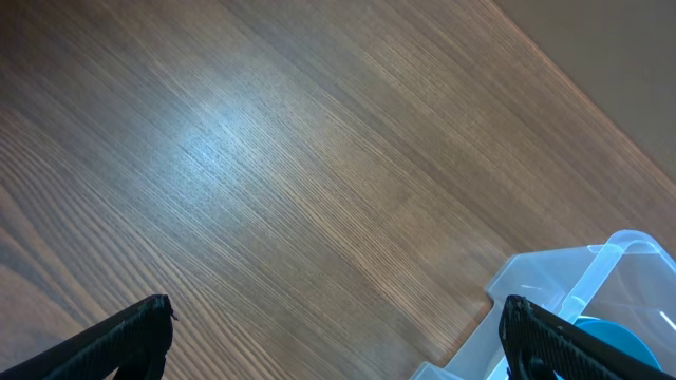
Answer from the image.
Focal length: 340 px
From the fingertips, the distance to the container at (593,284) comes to 25 cm.
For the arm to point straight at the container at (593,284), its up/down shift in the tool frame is 10 cm down.
